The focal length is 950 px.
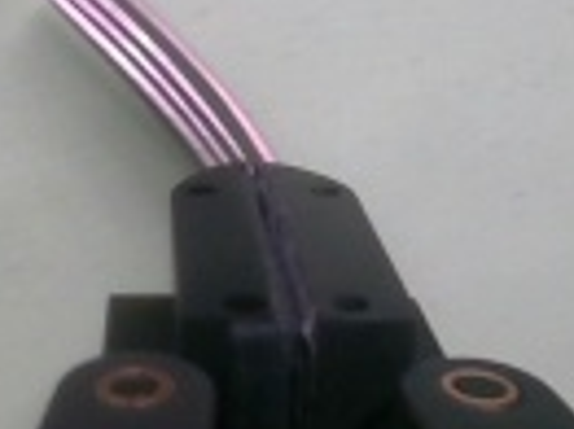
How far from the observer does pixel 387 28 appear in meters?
0.14

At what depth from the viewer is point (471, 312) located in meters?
0.13

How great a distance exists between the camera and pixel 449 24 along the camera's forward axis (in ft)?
0.46

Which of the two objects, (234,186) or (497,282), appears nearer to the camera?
(234,186)

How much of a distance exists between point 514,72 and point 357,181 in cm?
3.0

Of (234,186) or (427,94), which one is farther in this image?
(427,94)

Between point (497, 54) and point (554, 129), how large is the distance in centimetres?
1.3

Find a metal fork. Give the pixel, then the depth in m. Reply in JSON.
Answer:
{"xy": [146, 45], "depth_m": 0.128}

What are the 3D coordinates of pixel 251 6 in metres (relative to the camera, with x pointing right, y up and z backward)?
(-0.005, 0.028, -0.134)

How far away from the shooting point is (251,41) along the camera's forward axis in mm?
133

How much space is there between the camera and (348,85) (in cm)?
13.5

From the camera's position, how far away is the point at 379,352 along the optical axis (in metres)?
0.08

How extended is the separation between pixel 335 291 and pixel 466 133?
0.191 feet

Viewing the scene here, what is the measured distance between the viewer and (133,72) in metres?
0.13

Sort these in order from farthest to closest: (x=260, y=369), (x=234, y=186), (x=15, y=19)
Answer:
(x=15, y=19) > (x=234, y=186) > (x=260, y=369)

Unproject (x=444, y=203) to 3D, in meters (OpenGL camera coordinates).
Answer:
(0.021, 0.001, -0.134)

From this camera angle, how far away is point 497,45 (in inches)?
5.62

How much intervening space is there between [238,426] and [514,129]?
0.07 meters
